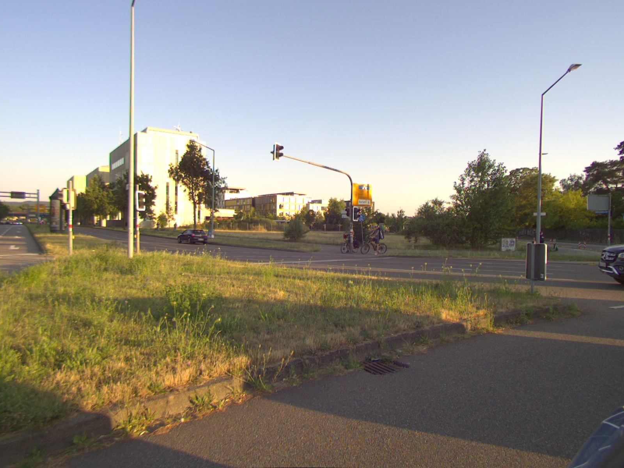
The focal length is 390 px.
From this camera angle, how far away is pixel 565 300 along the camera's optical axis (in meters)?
7.77

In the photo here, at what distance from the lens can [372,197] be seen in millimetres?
27025

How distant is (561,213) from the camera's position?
2631 inches

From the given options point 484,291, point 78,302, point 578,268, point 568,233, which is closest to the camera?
point 78,302

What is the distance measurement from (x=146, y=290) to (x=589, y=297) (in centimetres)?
959

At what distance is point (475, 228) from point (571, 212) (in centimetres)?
4693

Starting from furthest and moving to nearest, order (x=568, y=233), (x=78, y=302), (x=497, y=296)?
(x=568, y=233), (x=497, y=296), (x=78, y=302)

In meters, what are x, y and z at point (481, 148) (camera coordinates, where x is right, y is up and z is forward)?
(13.51, 6.53, 31.02)

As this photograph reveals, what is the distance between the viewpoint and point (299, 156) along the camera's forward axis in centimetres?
2308

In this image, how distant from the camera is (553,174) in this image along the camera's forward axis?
7641cm

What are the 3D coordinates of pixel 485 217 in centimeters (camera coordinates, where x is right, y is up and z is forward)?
(1354, 124, 3056)

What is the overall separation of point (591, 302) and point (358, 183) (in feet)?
61.7

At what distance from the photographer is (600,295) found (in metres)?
9.36

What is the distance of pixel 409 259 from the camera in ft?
65.7

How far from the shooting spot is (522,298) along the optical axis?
7.49 m

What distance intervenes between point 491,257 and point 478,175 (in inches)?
448

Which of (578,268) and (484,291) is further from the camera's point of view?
(578,268)

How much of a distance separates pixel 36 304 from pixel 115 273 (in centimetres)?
431

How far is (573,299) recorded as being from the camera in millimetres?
8446

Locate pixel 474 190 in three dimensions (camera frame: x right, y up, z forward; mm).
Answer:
(12637, 3308, 30368)

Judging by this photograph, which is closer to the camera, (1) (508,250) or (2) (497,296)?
(2) (497,296)

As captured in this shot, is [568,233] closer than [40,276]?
No

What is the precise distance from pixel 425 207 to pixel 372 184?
687 cm
